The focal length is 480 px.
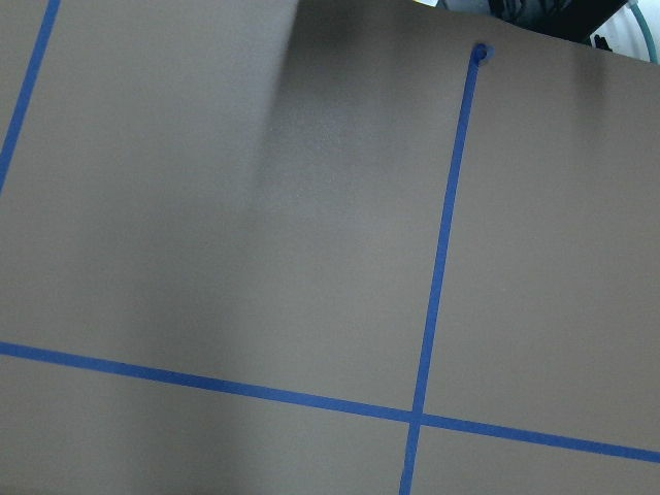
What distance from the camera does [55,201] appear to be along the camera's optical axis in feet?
1.372

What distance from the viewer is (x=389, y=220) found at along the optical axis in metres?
0.453

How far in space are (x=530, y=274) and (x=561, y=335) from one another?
0.065 metres

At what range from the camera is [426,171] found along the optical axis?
464 millimetres

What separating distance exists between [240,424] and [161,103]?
298mm

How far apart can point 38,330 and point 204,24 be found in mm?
316

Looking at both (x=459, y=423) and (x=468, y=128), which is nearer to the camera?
(x=459, y=423)

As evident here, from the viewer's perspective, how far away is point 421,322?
0.443 m

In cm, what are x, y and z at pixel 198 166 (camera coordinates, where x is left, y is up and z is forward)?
(12.2, 7.3, 43.8)

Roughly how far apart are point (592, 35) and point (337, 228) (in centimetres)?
34.8

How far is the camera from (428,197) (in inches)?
18.13

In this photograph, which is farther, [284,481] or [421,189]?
[421,189]

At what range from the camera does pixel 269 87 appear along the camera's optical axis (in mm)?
457

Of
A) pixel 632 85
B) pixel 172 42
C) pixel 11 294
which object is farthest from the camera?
pixel 632 85

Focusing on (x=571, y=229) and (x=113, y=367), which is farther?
(x=571, y=229)

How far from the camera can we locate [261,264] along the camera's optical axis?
0.433 meters

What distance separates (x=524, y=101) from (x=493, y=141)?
5.7cm

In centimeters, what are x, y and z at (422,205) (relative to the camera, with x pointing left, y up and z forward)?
(-8.8, 3.9, 45.9)

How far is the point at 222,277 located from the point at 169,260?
49 mm

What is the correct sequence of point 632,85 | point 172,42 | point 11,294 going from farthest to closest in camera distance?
point 632,85
point 172,42
point 11,294

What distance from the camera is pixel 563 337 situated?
0.457 metres

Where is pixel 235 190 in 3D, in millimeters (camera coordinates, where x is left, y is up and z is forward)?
(88, 51, 439)

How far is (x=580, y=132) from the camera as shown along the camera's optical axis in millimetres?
490
